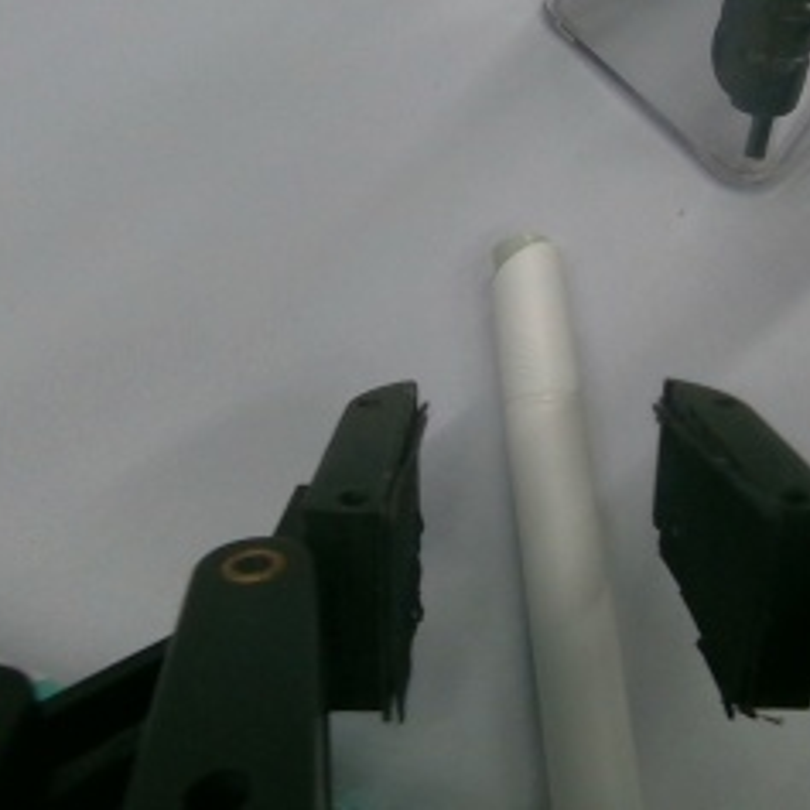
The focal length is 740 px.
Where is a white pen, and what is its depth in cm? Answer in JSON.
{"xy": [558, 504], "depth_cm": 11.4}
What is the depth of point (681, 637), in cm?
11.5
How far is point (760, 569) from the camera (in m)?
0.07
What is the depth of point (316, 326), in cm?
12.9
